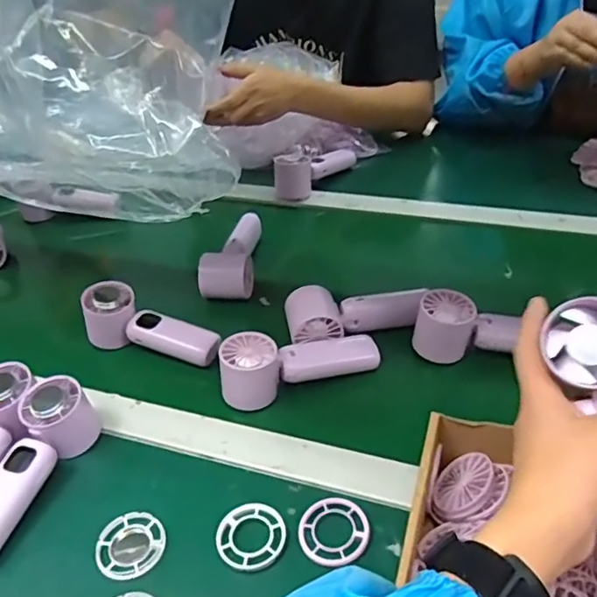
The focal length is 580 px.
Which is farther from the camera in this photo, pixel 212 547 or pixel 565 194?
pixel 565 194

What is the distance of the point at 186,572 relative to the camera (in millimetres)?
432

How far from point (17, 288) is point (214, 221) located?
388mm

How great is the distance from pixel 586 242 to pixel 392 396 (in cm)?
46.8

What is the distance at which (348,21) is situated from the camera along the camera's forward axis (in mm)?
1016

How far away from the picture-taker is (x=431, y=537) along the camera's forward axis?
415 millimetres

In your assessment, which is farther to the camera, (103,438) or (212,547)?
(103,438)

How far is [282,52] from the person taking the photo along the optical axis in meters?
1.03

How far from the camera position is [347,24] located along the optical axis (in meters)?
1.02

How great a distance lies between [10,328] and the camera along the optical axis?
32.21 inches

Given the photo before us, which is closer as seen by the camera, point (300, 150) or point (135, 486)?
point (135, 486)

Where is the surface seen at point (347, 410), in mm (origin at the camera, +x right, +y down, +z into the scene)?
(49, 112, 585)

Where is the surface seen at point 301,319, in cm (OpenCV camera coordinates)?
(0.3, 2.1, 59.8)

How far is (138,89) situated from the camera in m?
0.30

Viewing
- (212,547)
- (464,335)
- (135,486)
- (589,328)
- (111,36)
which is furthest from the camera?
(464,335)

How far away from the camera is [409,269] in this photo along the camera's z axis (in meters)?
1.17

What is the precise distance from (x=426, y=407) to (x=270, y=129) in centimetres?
55.3

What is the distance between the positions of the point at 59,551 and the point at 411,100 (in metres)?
0.82

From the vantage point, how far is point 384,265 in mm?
1241

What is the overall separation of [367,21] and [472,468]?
83.2 cm

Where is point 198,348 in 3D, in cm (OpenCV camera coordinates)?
(-10.4, 5.2, 60.2)

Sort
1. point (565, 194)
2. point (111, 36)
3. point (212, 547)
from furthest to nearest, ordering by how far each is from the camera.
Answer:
1. point (565, 194)
2. point (212, 547)
3. point (111, 36)

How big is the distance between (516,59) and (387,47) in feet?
0.79
